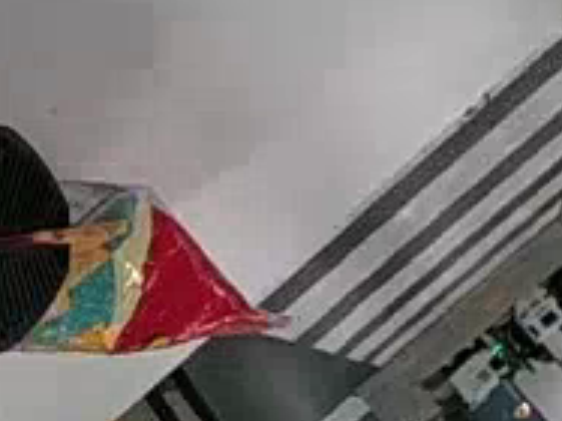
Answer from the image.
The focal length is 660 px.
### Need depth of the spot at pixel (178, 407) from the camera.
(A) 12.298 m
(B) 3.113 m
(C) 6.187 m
(B)

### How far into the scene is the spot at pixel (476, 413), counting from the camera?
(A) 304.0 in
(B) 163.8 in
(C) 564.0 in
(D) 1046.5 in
(C)

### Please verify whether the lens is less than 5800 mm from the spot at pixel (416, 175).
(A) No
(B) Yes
(B)

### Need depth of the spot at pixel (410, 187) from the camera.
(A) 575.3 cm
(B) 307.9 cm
(B)

